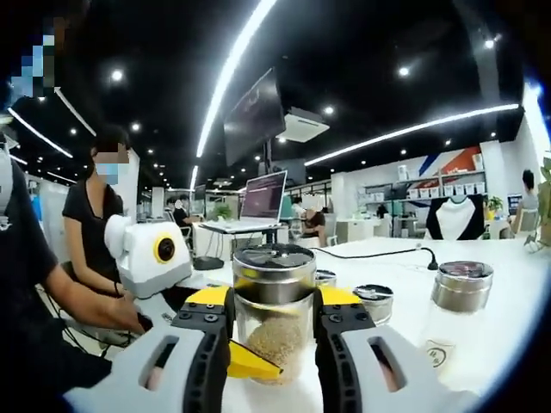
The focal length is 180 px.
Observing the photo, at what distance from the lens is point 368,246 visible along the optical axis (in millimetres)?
778

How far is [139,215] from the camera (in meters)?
4.687

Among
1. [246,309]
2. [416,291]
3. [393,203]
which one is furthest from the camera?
[393,203]

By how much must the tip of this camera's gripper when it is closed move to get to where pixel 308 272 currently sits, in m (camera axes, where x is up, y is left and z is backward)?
(0.020, -0.007, 0.036)

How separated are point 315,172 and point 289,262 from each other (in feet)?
19.669

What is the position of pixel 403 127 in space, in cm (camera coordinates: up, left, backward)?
(164.8, -270.5, -282.2)

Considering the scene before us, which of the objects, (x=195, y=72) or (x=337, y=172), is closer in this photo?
(x=195, y=72)

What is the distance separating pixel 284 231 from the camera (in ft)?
7.552

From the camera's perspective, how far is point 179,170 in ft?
17.821

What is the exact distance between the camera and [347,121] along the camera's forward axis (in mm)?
3355

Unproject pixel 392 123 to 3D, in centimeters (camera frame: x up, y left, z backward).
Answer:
(183.3, -260.8, -307.8)

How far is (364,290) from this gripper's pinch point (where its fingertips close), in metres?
0.085

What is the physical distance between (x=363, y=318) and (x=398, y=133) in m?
4.077

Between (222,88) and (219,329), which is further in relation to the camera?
(222,88)

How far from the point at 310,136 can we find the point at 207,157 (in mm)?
3146

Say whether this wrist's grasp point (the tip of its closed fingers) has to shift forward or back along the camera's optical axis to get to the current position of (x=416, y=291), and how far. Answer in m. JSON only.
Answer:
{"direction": "forward", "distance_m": 0.127}

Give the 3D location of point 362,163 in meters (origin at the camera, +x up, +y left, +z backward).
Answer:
(1.393, -2.907, -5.328)

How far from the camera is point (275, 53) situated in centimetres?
176.3

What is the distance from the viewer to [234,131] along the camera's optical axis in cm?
99.0

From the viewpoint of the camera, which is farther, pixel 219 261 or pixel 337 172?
pixel 337 172

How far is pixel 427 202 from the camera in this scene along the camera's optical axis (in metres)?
3.425

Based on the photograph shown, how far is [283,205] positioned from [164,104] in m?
2.844

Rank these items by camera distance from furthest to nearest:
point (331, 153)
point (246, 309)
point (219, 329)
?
point (331, 153)
point (246, 309)
point (219, 329)

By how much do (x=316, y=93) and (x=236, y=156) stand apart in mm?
2453

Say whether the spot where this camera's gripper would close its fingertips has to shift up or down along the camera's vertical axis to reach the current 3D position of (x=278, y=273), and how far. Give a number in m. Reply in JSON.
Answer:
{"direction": "up", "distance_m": 0.023}

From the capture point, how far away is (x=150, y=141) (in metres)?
3.707

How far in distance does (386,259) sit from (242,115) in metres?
0.966
